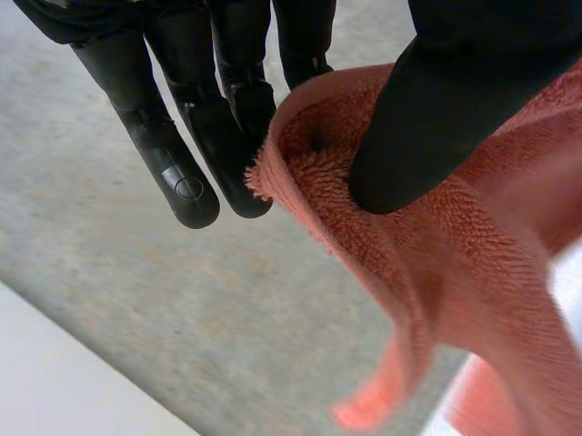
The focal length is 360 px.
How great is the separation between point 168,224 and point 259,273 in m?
0.205

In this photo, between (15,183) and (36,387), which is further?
(15,183)

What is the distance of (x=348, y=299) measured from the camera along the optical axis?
66.4 centimetres

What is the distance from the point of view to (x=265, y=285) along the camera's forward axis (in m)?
0.678

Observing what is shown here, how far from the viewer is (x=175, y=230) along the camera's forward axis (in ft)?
2.295

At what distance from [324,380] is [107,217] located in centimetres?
52.5

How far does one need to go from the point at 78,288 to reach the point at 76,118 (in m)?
0.348

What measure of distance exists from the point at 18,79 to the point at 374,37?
74.2 cm

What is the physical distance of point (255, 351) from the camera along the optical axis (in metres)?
0.667

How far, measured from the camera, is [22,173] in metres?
0.727

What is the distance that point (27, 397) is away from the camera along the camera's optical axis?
0.582 metres

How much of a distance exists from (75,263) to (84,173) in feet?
0.604

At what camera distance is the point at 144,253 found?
699 mm

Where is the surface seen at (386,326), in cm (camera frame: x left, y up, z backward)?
(-17.4, -19.4, -65.3)

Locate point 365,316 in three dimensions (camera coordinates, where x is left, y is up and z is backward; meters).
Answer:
(-0.135, -0.177, -0.659)

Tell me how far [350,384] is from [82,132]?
2.385 feet

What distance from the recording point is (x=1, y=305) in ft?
2.232

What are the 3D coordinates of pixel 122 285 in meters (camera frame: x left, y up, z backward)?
(0.332, -0.127, -0.696)

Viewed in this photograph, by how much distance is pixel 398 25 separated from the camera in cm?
71.0
